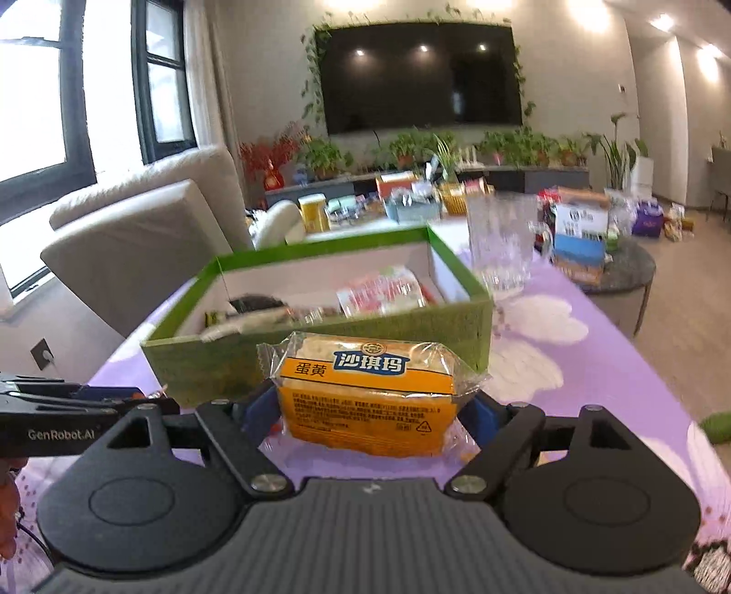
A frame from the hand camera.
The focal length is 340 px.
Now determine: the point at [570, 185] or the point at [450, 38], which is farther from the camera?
point at [570, 185]
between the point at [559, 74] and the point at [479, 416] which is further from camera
point at [559, 74]
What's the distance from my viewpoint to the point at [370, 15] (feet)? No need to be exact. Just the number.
6
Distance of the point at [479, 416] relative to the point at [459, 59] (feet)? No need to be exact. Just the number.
9
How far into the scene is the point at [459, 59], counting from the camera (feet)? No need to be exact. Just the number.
7
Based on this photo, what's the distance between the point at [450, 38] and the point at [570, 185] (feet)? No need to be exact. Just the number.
5
